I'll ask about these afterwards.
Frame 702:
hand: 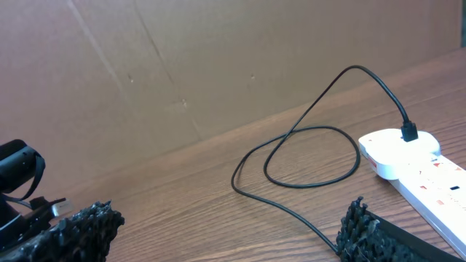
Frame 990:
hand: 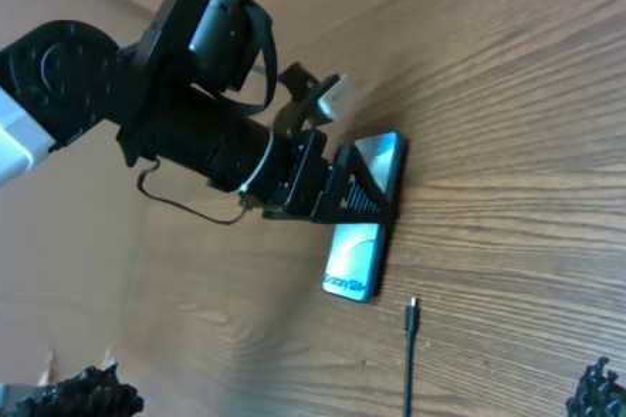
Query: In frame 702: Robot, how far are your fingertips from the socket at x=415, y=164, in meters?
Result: The fingertips are 0.270m from the socket at x=415, y=164.
